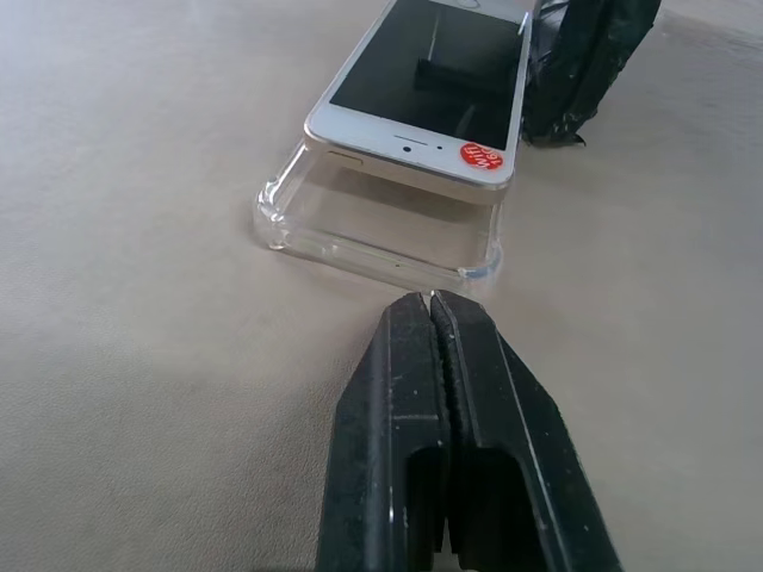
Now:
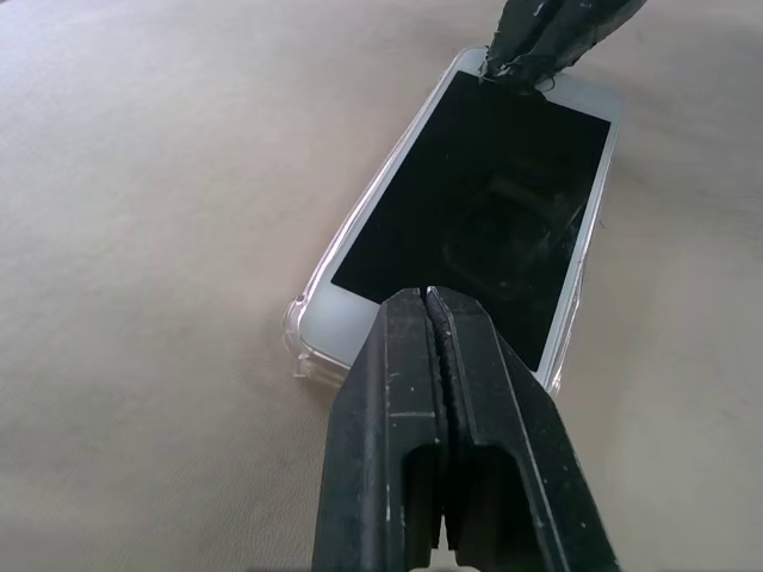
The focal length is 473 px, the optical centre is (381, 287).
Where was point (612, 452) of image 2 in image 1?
[548, 283]
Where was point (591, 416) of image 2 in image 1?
[527, 260]
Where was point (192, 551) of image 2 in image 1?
[174, 395]
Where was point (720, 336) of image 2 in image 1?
[622, 201]
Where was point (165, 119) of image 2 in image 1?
[102, 66]
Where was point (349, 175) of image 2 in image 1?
[287, 103]
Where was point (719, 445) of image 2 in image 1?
[633, 272]
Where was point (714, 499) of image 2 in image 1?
[635, 308]
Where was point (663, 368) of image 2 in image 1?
[580, 224]
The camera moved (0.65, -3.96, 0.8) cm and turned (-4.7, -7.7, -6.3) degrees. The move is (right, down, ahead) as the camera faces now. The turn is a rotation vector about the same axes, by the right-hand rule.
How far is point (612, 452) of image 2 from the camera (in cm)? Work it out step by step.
Same point in image 1: (548, 283)
Lens distortion: small
Corrected for the turn = (548, 283) rotated by (4.7, 7.7, 6.3) degrees = (626, 266)
Disparity in y = 266 − 452 = -186 px
Pixels from centre = 266 − 287 = -21 px
Depth = (focal length × move down − pixels from centre × move ahead) / disparity = (473 × (-3.96) − (-21) × 0.8) / (-186) = (-1873.08 − (-16.8)) / (-186) = -1856.28 / (-186) = 10.0 cm
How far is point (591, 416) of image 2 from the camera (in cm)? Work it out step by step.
Same point in image 1: (527, 260)
Lens distortion: small
Corrected for the turn = (527, 260) rotated by (4.7, 7.7, 6.3) degrees = (606, 239)
Disparity in y = 239 − 416 = -177 px
Pixels from centre = 239 − 287 = -48 px
Depth = (focal length × move down − pixels from centre × move ahead) / disparity = (473 × (-3.96) − (-48) × 0.8) / (-177) = (-1873.08 − (-38.4)) / (-177) = -1834.68 / (-177) = 10.4 cm
